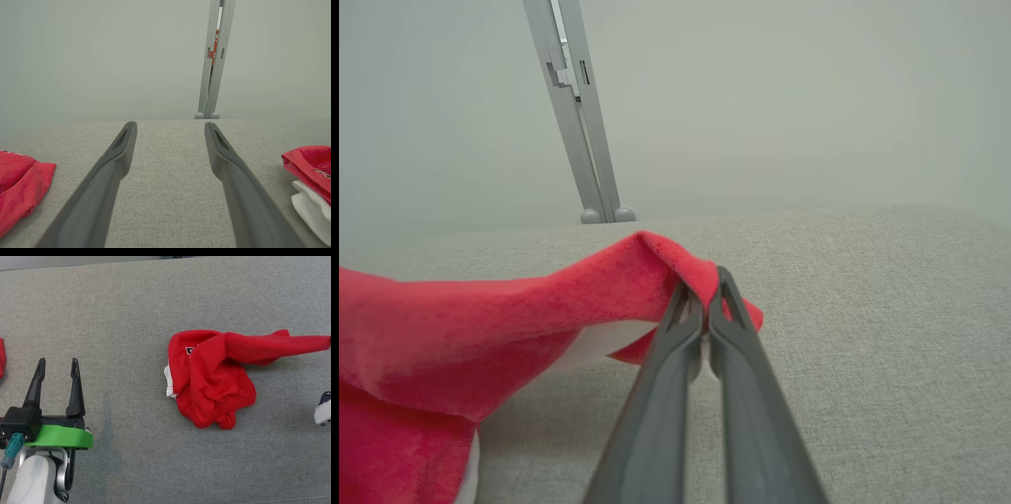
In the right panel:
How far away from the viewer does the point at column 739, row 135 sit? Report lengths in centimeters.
about 60.2 centimeters
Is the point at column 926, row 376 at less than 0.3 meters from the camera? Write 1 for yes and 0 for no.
1
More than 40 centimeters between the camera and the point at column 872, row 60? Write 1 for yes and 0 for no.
1
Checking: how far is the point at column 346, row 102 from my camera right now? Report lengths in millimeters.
about 604 millimeters
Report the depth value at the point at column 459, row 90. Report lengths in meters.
about 0.584 meters
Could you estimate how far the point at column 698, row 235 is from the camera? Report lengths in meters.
about 0.354 meters
